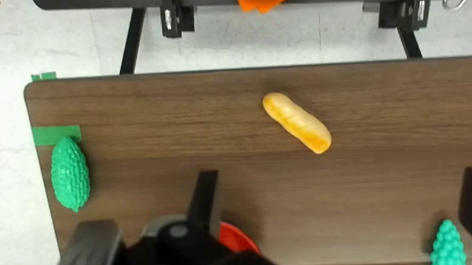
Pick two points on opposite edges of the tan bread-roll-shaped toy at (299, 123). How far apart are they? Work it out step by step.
Actual size ≈ 9.7 cm
Edges: (265, 96), (329, 146)
Size in pixels = √((329 − 265)² + (146 − 96)²) = 81 px
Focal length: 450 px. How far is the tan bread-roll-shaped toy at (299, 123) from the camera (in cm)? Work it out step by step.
Distance from the camera = focal length × actual size ÷ size in pixels = 450 × 9.7 ÷ 81 = 53.9 cm
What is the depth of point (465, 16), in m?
1.160
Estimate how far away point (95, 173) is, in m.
0.573
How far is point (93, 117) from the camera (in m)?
0.548
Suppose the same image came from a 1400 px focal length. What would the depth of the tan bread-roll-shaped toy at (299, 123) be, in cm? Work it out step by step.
Distance from the camera = focal length × actual size ÷ size in pixels = 1400 × 9.7 ÷ 81 = 167.7 cm
